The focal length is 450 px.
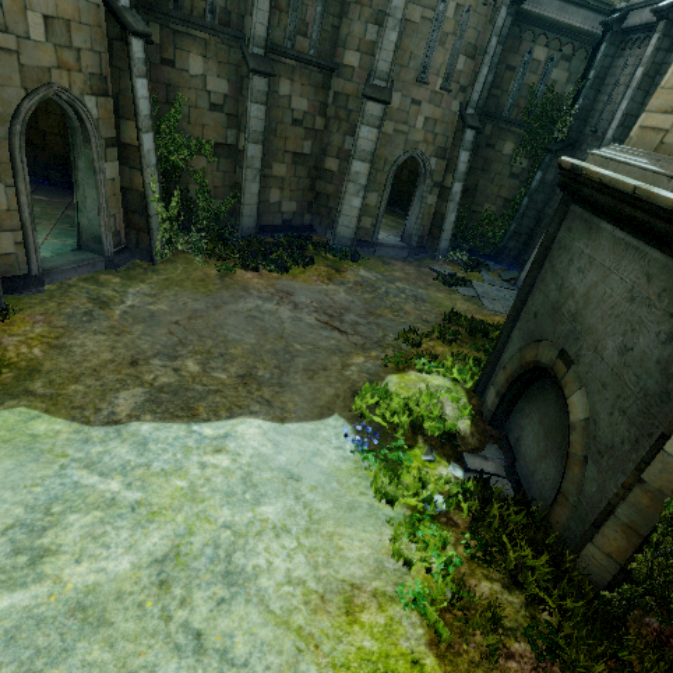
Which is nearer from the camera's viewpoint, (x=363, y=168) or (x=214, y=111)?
(x=214, y=111)

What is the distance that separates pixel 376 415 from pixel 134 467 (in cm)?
411

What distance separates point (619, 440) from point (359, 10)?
15.8 m

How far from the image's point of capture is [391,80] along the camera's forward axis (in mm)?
15682

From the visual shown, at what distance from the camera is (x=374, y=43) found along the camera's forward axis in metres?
15.3

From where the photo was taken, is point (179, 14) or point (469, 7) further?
point (469, 7)

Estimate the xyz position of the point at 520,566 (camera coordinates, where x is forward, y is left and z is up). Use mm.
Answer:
(5403, -2322, -2888)

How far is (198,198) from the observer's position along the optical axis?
14.5 m

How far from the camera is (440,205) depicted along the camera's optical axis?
18.4 meters

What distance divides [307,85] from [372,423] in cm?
1266

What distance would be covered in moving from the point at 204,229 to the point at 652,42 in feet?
50.4

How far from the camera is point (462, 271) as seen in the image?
720 inches

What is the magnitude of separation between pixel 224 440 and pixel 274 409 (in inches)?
51.2

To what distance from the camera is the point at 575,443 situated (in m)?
5.97

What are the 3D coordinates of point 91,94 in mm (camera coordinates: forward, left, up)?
(10264, 5263, 5259)

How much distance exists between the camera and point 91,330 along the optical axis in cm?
937

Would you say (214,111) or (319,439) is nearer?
(319,439)

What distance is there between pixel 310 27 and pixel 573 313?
1330 centimetres

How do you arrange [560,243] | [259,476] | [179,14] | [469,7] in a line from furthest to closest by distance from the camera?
[469,7] → [179,14] → [560,243] → [259,476]

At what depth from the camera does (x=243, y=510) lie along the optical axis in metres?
5.88

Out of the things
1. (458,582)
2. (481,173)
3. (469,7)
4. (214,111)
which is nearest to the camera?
(458,582)

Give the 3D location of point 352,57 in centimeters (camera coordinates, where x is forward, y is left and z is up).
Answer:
(1563, -63, 966)

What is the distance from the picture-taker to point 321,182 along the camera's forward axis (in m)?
17.5
